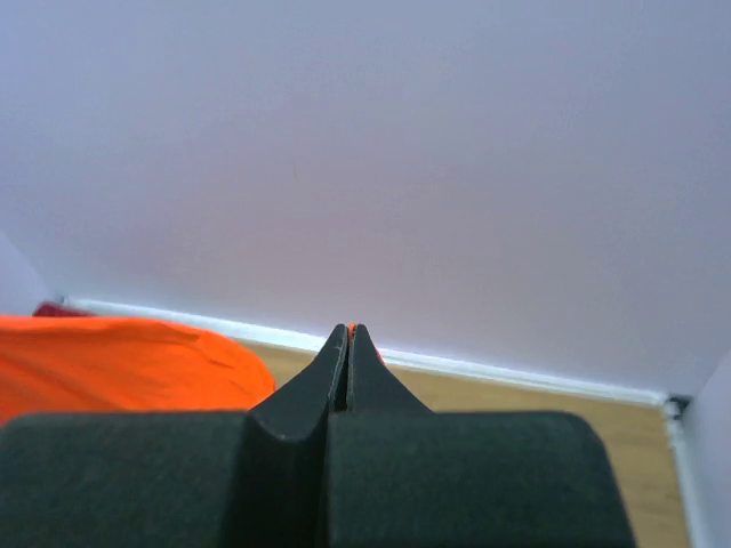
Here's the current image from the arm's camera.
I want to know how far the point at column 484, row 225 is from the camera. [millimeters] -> 528 mm
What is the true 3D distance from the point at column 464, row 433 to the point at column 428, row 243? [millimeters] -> 546 mm
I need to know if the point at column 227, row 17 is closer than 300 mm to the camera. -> no
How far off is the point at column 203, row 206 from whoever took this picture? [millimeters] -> 640 mm
